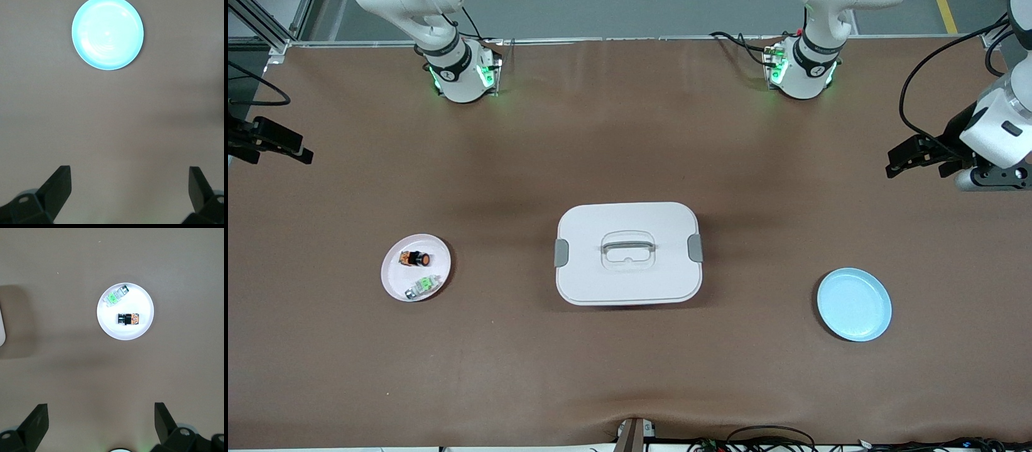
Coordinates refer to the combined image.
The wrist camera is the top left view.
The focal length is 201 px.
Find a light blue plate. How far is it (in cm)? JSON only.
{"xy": [107, 32], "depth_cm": 52.6}
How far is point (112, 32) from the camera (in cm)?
52.6
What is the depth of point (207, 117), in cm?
58.3
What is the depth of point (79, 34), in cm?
52.2
